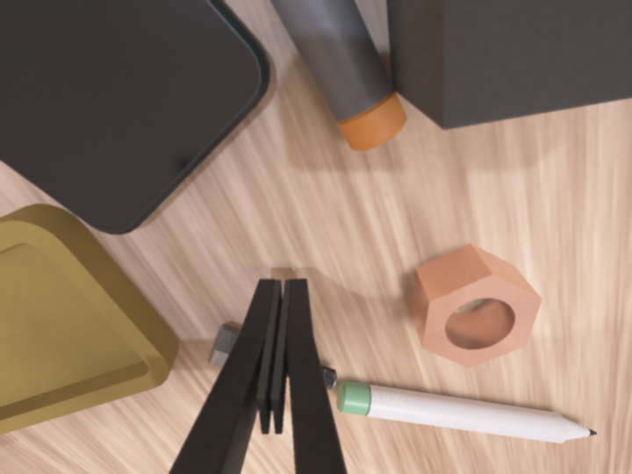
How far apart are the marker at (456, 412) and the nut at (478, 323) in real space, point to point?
44 millimeters
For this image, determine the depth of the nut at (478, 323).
123 millimeters
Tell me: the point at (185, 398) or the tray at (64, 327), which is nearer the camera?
the tray at (64, 327)
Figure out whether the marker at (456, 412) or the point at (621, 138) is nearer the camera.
the point at (621, 138)
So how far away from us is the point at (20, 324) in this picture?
128 millimeters
